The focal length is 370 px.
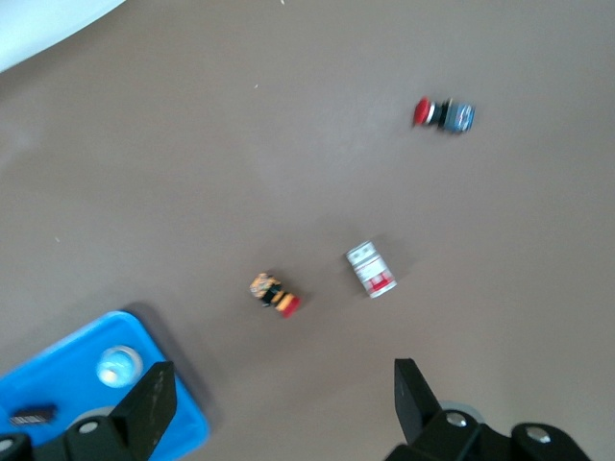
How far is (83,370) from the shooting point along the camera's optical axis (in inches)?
24.51

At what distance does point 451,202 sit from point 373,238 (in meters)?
0.133

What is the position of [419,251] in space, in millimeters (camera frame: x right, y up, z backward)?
(174, -30, -589)

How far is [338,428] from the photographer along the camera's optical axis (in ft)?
2.065

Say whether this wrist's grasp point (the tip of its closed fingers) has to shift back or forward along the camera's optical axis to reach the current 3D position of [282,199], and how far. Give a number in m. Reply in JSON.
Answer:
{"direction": "forward", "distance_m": 0.420}

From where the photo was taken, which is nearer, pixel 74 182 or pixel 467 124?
pixel 467 124

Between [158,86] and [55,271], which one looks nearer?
[158,86]

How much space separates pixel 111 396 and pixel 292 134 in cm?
53.3

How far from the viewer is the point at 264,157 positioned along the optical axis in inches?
22.72

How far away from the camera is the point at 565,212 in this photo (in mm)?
576

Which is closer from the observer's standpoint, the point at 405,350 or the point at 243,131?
the point at 243,131

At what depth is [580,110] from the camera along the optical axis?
0.556 metres

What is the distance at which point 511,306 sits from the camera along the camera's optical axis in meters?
0.597

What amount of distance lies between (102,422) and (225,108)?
0.528 m

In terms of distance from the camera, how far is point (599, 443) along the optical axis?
623 mm

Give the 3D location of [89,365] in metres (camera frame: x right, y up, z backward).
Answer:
(-0.370, -0.225, -0.621)

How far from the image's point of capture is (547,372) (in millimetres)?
610

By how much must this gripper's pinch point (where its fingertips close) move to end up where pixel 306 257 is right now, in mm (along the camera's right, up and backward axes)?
(5, 18, -431)

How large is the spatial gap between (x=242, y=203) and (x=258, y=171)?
2.21 inches

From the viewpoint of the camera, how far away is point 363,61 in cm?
55.6

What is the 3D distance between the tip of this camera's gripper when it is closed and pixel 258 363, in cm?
48.7

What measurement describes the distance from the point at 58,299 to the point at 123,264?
12.9cm

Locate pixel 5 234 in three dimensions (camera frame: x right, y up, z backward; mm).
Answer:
(-496, -5, -601)

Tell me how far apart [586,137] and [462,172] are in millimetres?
193

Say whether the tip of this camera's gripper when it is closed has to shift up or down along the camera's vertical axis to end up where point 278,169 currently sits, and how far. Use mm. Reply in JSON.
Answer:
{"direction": "up", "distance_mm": 157}
